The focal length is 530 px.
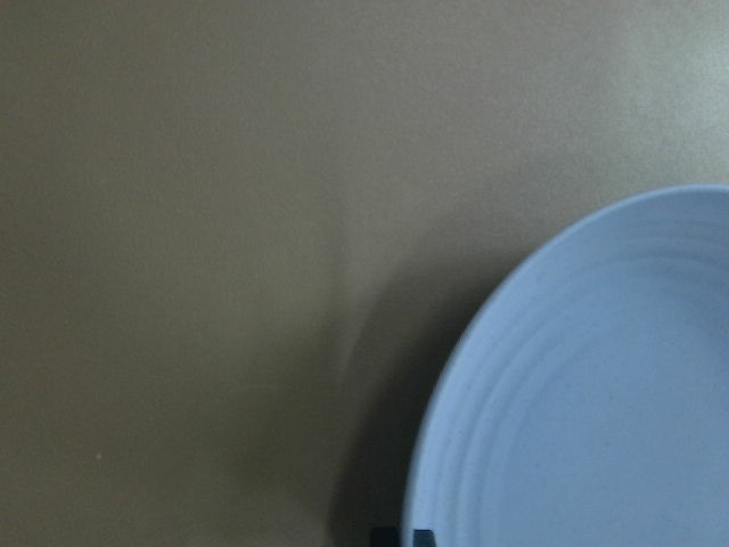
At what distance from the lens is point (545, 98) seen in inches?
7.37

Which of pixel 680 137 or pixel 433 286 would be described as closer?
pixel 433 286

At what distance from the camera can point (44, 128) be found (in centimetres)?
13.5

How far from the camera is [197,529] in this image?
0.474ft

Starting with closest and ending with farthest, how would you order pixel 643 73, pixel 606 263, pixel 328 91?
pixel 328 91
pixel 606 263
pixel 643 73

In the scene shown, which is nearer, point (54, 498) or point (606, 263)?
point (54, 498)

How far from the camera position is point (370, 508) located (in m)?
0.161

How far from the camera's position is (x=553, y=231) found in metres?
0.187

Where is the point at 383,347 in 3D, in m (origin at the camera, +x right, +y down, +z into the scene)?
(0.006, 0.022, 0.164)

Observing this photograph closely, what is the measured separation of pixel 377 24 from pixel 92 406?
5.44 inches

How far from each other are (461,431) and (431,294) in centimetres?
4.4

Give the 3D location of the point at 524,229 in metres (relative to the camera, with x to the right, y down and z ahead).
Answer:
(0.055, -0.016, 0.183)

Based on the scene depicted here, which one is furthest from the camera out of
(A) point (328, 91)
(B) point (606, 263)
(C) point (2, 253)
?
(B) point (606, 263)

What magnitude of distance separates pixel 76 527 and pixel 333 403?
0.073 meters

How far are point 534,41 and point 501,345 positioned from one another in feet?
0.352

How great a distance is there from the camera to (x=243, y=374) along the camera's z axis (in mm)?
150

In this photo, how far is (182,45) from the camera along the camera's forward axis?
14.6 cm

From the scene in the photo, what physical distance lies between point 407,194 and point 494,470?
9.4 cm

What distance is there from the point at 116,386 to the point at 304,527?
0.219ft

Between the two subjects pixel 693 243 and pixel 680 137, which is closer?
pixel 693 243

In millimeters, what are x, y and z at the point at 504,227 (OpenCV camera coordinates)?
(47, -17, 180)

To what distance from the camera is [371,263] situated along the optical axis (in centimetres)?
16.4

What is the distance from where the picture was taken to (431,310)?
17.0cm
